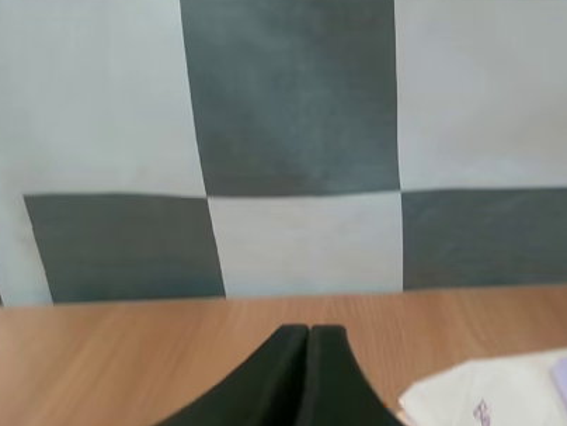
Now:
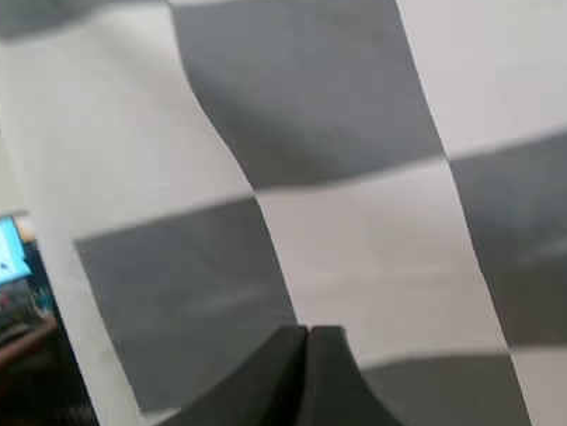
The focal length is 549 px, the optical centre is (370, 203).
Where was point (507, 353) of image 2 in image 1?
out of view
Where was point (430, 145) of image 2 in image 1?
out of view
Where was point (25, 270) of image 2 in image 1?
out of view
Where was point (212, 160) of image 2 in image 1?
out of view
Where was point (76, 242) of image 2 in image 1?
out of view
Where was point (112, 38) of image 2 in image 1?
out of view
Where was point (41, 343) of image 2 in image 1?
out of view
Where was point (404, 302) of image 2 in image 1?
out of view
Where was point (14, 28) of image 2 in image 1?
out of view
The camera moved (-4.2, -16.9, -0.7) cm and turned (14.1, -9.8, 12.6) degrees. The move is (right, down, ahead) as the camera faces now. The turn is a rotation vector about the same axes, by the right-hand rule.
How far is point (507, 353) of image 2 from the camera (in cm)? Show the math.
Match in image 1: out of view, so can't triangulate
Depth ≈ 39.5 cm
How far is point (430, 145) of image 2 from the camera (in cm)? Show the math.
Match in image 1: out of view, so can't triangulate
Depth ≈ 36.7 cm
